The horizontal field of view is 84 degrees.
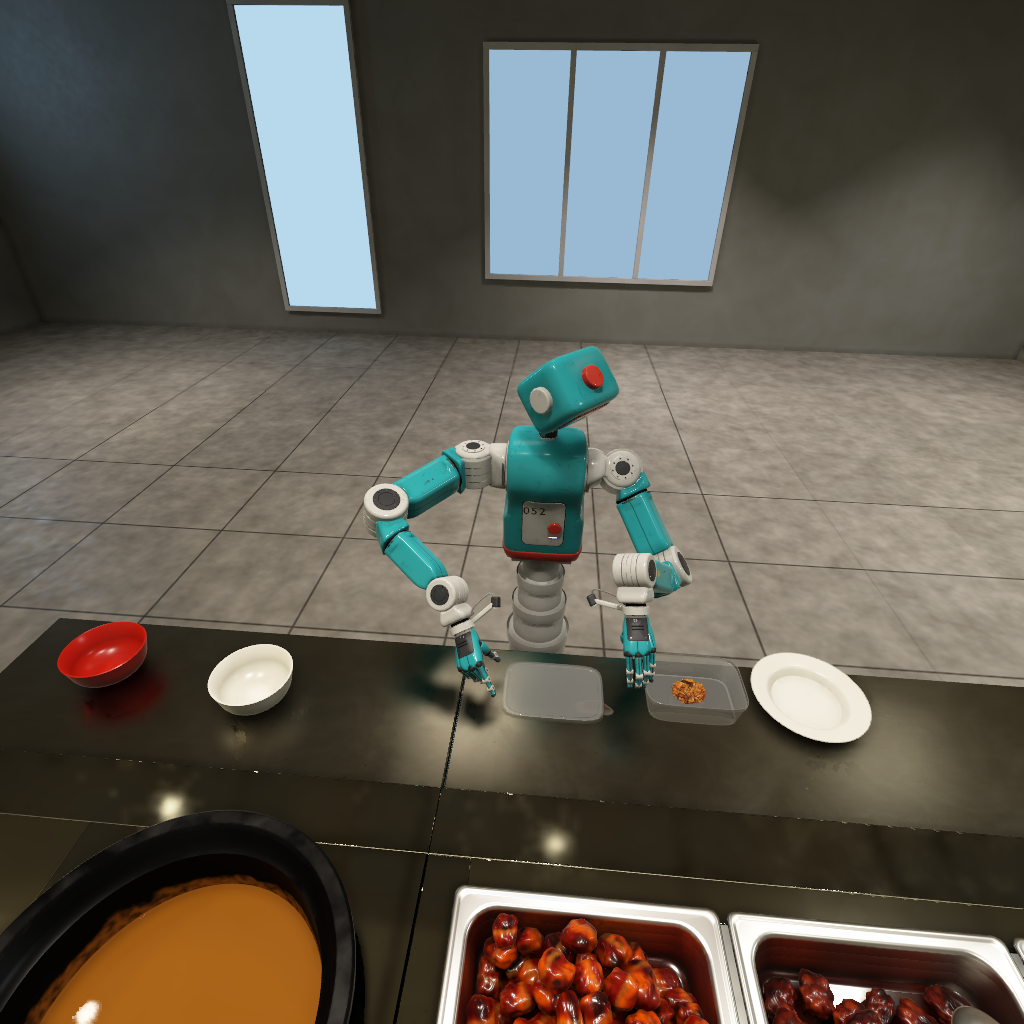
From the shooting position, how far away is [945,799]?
33.26 inches

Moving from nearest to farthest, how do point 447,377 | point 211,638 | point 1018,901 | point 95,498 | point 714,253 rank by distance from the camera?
point 1018,901, point 211,638, point 95,498, point 447,377, point 714,253

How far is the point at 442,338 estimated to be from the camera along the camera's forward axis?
5.535 meters

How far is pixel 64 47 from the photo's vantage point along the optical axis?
14.991ft

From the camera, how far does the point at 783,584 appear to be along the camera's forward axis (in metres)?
2.477

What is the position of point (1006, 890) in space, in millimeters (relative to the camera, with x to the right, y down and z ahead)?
(633, 484, 729)

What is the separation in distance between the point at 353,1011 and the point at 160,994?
0.791ft

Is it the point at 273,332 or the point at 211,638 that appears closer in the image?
the point at 211,638

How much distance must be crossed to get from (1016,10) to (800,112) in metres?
1.442

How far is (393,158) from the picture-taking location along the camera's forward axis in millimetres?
4799

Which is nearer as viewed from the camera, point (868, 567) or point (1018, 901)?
point (1018, 901)

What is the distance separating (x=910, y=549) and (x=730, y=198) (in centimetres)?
346.5

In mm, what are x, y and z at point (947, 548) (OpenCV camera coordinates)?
(2081, 174, 2724)

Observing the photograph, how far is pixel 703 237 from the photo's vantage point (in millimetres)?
4919

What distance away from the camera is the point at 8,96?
15.690 feet

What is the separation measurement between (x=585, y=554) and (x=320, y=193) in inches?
168.78

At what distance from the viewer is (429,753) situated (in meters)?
0.895

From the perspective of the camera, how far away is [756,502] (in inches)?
120.12

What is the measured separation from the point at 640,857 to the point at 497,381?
13.423 ft

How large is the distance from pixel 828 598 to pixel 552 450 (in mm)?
1868

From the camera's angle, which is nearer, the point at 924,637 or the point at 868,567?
the point at 924,637

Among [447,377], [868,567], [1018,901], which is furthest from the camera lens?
[447,377]

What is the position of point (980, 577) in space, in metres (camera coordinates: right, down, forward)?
(2.088, 0.292, 2.541)
